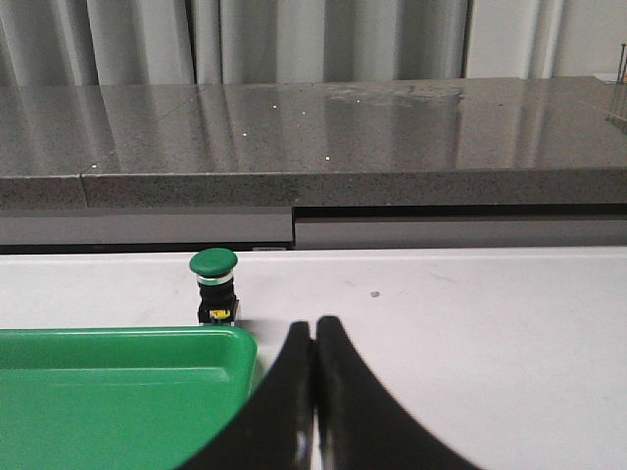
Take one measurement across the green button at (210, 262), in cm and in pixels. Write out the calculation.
Actual size ≈ 3.8 cm
Opposite edges: (189, 262), (236, 262)
Size in the image = 236 - 189 = 47 px
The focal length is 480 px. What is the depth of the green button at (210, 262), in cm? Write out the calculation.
Depth = focal length * actual size / size in the image = 480 * 3.8 / 47 = 38.8 cm
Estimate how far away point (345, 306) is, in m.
0.46
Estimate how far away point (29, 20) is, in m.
1.10
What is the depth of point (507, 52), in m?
1.06
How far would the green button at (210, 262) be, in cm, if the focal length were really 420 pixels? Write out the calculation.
Depth = focal length * actual size / size in the image = 420 * 3.8 / 47 = 34.0 cm
